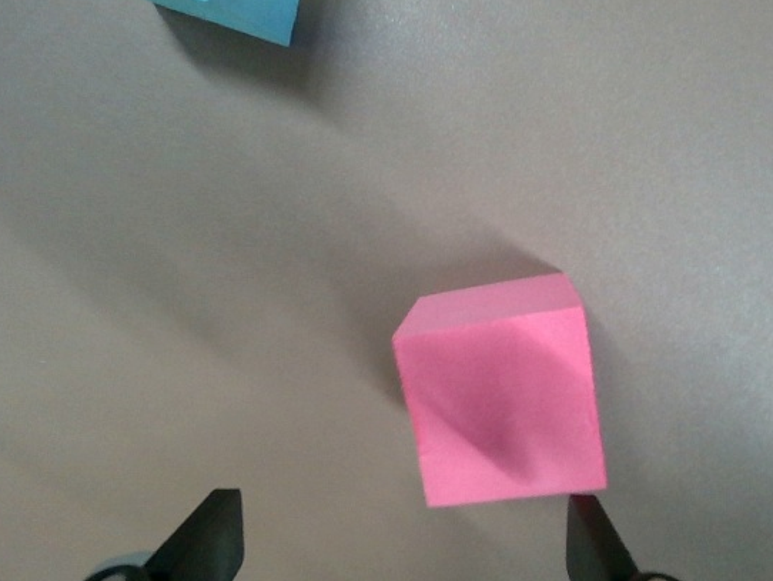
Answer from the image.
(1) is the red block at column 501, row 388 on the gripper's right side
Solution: yes
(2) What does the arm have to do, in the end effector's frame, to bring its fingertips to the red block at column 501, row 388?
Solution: 2.9 cm to the right, 3.8 cm up, 1.0 cm forward
